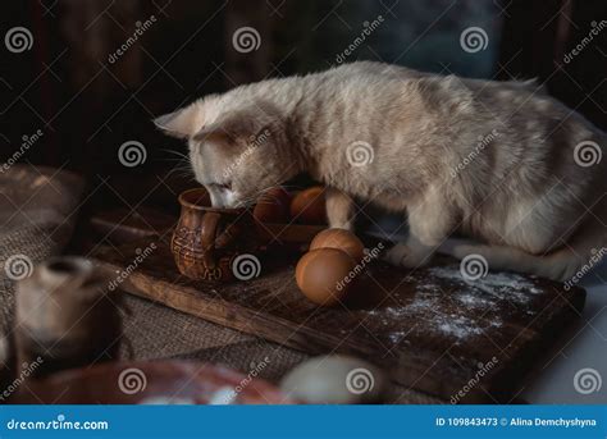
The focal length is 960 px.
Not the length, the width: how wide is the clay mug at (213, 239)?
[a] 8.5 centimeters
[b] 5.0 centimeters
a
Does the brown egg at (325, 275) have a width larger than 8 centimeters?
[a] No
[b] Yes
a
